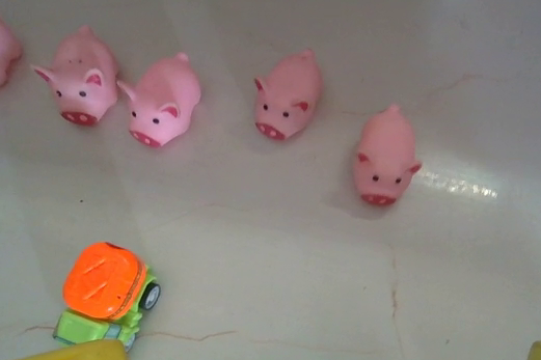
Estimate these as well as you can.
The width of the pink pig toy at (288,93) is 1.3 inches.
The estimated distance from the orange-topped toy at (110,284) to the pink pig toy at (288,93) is 4.8 inches.
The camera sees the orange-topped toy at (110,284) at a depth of 6.3 inches.
